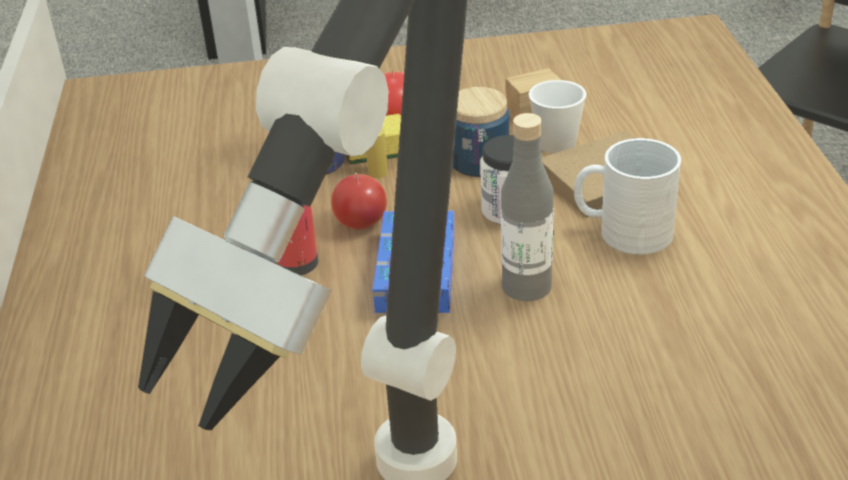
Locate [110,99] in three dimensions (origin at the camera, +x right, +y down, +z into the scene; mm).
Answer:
(-498, -223, 1826)

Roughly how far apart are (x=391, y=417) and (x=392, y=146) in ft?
1.953

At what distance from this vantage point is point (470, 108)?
1.546 metres

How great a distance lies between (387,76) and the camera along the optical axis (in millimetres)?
1679

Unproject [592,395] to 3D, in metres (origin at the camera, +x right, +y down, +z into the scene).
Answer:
(0.181, 0.167, 1.236)

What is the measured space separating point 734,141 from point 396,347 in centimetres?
77.5

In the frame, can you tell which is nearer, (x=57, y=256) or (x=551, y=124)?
(x=57, y=256)

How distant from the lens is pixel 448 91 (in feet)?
3.166

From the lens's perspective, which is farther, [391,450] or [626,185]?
[626,185]

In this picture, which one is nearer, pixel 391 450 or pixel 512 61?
pixel 391 450

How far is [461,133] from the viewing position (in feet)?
5.094

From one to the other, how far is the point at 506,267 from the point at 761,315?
0.980 feet

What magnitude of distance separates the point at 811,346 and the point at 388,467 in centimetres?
50.1

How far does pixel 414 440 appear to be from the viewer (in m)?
1.121

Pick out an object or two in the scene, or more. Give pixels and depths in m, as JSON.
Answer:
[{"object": "cup", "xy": [558, 113], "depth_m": 1.580}, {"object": "jar", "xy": [478, 126], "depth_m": 1.541}]

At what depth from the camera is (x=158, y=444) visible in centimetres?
121.0

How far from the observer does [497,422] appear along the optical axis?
121.1 cm

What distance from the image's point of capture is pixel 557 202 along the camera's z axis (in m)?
1.533
